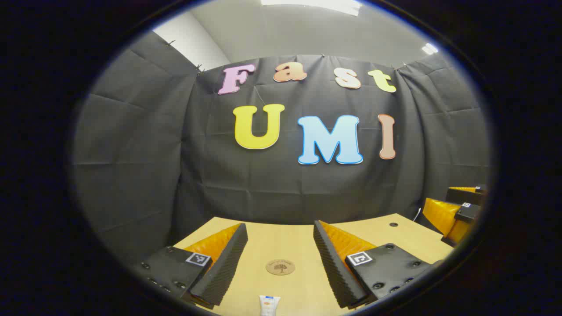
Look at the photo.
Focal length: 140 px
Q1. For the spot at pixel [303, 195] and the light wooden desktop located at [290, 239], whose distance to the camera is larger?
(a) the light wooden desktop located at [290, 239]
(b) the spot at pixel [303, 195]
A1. b

